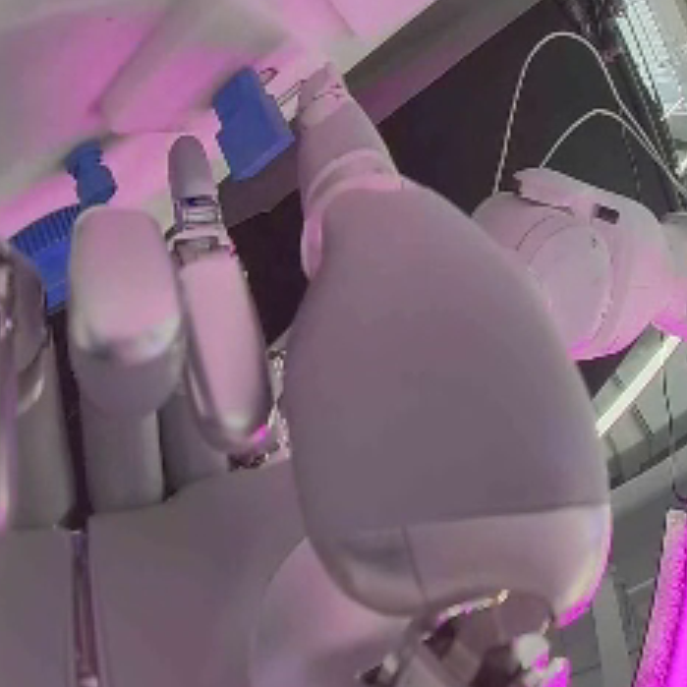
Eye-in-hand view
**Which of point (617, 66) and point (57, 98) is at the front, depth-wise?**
point (57, 98)

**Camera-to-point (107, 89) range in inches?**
3.5 inches

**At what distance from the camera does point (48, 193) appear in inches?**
4.5 inches

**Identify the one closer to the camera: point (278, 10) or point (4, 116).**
point (4, 116)

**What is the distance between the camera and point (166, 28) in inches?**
3.1 inches

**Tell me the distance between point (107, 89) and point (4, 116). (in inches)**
1.2 inches

